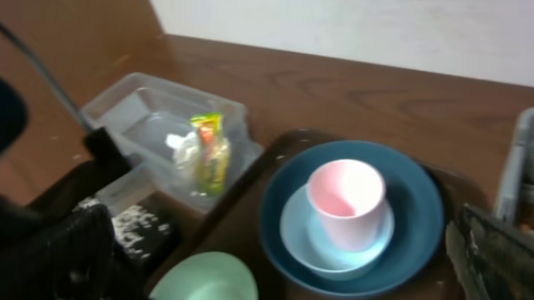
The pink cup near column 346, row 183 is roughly 72 millimetres across.
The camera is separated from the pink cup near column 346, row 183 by 380 millimetres.
